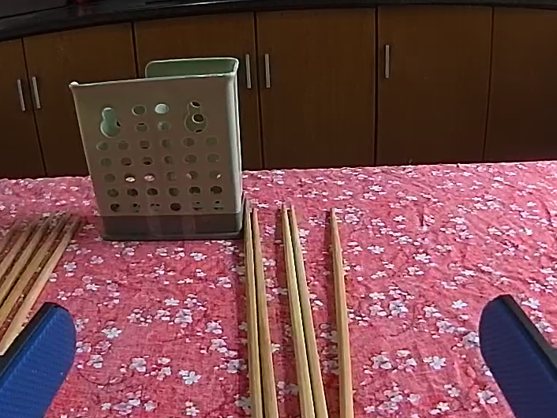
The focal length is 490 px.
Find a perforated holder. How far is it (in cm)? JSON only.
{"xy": [162, 134], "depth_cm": 37.8}
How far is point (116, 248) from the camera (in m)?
0.405
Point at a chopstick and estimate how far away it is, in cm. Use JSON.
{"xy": [338, 259], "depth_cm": 37.1}
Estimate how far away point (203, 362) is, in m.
0.279
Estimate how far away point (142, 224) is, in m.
0.413
